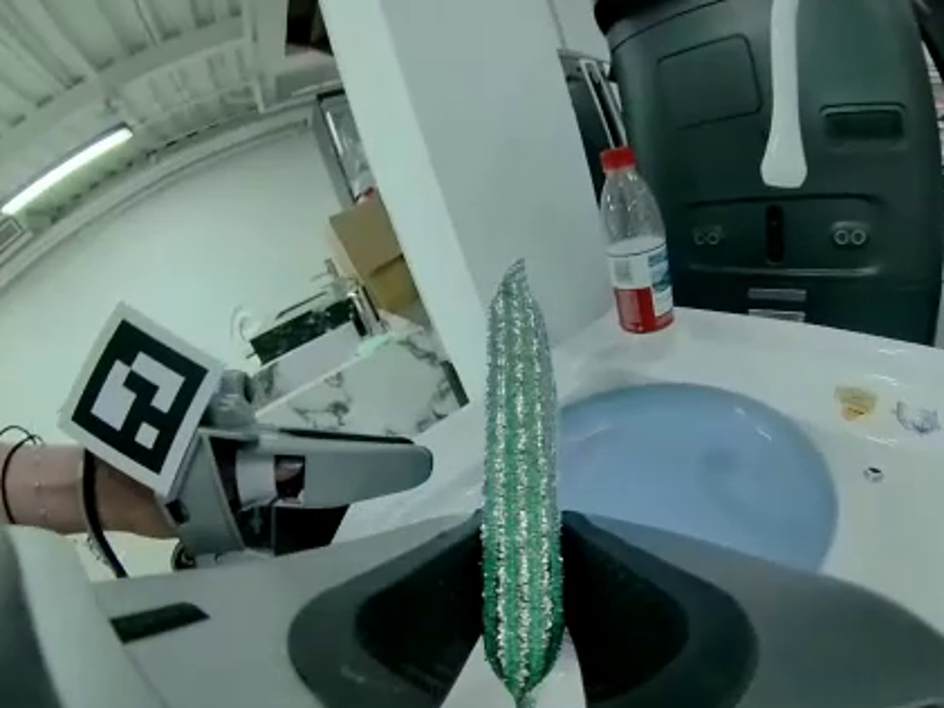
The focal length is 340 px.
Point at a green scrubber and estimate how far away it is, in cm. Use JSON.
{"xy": [521, 444], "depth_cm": 9.9}
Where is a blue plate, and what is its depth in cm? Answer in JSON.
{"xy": [700, 469], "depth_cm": 24.8}
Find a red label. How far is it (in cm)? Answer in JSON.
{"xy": [642, 310], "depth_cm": 34.4}
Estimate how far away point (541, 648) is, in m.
0.07
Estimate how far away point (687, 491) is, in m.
0.24
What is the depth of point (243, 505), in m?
0.13
